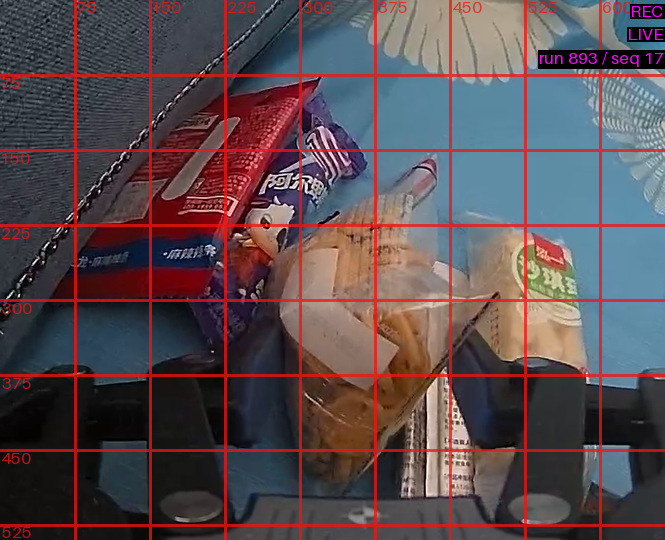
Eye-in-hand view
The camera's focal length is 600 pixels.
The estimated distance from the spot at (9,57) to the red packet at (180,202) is 11.2cm.
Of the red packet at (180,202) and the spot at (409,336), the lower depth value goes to the spot at (409,336).
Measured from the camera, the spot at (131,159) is 18.8cm away.
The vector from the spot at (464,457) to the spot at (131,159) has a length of 14.6cm.
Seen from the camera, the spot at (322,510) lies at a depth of 6.5cm.
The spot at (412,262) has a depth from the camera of 14.1cm.
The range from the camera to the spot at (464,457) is 18.1cm.
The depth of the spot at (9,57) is 8.6cm.
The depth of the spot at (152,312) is 19.3cm.
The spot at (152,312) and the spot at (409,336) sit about 9.7cm from each other.
